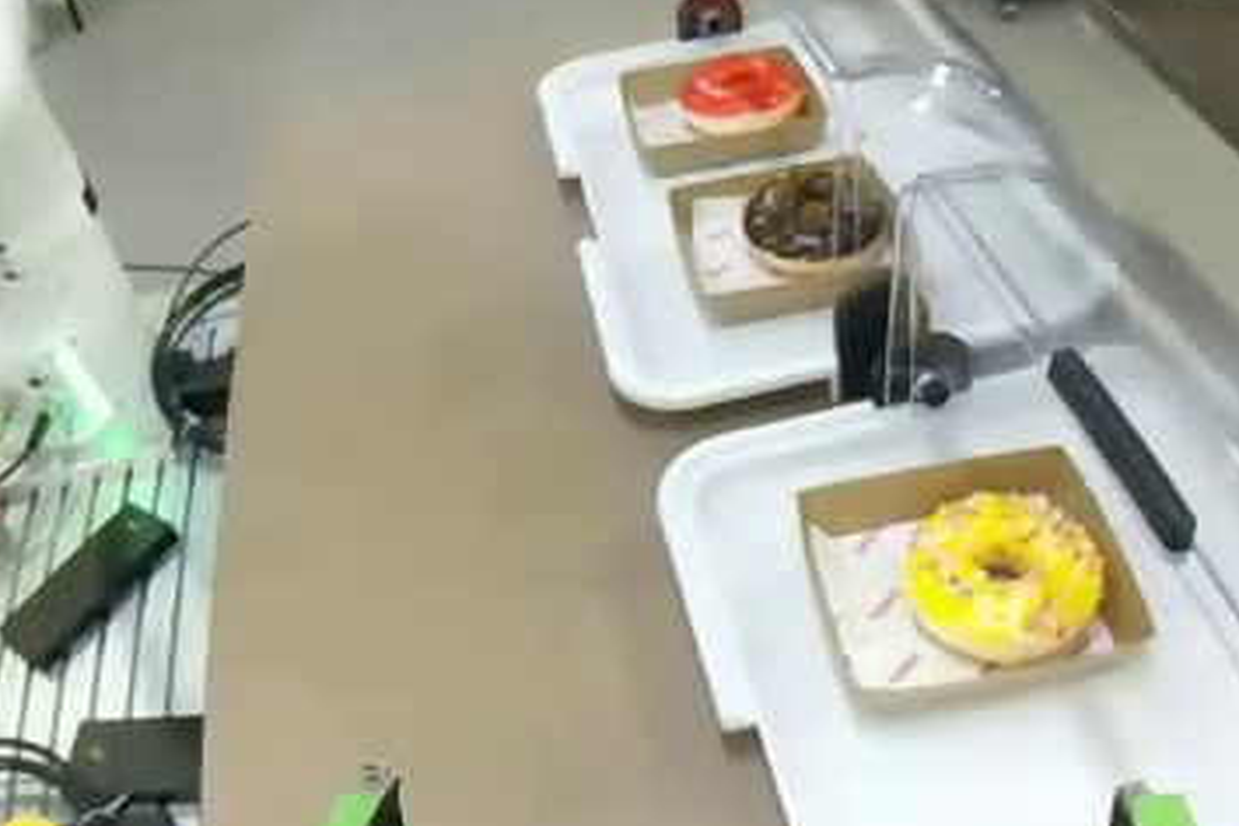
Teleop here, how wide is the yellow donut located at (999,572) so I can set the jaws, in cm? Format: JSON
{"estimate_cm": 9.2}
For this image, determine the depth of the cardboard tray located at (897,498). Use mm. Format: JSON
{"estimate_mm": 638}
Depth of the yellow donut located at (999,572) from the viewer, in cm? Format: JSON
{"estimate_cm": 60.2}
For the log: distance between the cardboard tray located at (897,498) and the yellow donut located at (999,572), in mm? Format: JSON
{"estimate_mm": 67}
